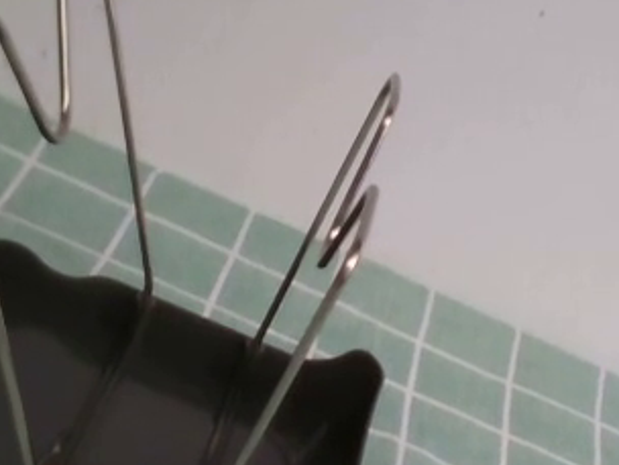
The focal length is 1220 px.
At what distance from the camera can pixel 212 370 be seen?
0.484 metres

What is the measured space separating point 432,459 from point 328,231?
14.0 cm

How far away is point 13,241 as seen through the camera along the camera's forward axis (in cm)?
47.5

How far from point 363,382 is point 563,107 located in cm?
16.2

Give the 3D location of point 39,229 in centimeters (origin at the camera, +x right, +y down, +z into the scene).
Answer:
(-11.1, -0.1, 52.1)

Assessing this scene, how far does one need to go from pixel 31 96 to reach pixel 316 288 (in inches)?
6.16

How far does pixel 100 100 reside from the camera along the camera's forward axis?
0.583 meters

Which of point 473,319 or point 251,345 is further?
point 473,319

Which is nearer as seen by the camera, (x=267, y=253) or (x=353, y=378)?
(x=353, y=378)

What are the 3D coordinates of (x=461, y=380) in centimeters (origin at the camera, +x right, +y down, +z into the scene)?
(6.9, 6.7, 55.3)

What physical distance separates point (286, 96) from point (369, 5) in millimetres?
58

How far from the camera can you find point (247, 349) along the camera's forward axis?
0.484m

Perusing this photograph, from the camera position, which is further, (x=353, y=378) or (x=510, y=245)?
(x=510, y=245)

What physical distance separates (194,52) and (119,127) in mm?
54

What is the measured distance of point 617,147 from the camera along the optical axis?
55.0 centimetres

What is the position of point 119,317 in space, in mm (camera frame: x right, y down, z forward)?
(-74, 33, 482)

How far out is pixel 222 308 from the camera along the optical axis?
1.730 feet

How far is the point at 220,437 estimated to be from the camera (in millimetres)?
466

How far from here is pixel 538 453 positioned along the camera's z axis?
20.98 inches

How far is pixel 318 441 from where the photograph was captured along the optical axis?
1.569ft

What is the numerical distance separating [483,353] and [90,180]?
19.7 centimetres
